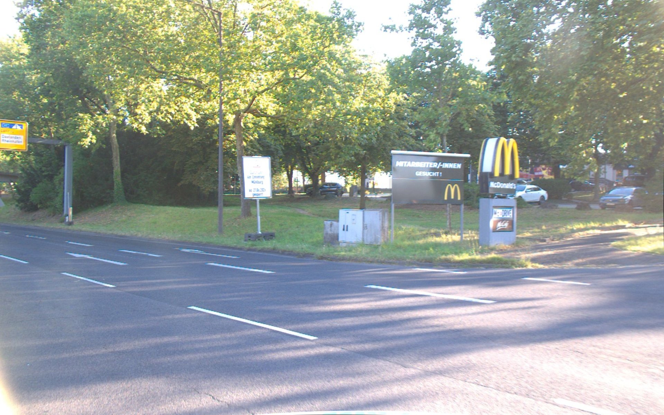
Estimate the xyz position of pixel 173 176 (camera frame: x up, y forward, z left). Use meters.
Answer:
(2.14, 46.34, 13.62)

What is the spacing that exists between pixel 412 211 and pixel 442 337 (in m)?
31.6

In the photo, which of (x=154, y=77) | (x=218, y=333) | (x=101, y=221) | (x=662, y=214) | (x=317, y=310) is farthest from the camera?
(x=101, y=221)

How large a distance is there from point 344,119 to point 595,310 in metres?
20.5

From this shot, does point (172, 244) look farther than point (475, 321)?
Yes

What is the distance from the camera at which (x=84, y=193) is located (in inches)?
1805

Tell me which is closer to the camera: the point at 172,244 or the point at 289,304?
the point at 289,304

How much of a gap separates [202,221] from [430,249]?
17.5 m

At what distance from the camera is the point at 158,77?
32649mm

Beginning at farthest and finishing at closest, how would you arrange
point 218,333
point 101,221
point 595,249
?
1. point 101,221
2. point 595,249
3. point 218,333

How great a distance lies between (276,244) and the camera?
19907 mm

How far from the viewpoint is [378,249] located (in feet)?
56.2

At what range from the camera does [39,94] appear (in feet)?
165

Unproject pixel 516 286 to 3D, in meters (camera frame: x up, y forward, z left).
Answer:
(-1.52, 10.88, -3.48)

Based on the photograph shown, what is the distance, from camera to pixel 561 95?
22542 mm

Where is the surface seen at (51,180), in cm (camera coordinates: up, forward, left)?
(198, 4955, 2542)

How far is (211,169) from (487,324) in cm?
3694

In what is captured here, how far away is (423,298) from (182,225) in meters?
22.9

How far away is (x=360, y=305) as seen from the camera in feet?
29.5

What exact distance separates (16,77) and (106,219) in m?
22.4

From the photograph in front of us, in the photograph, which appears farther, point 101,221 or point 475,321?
point 101,221

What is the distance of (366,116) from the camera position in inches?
1112

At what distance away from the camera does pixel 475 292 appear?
402 inches
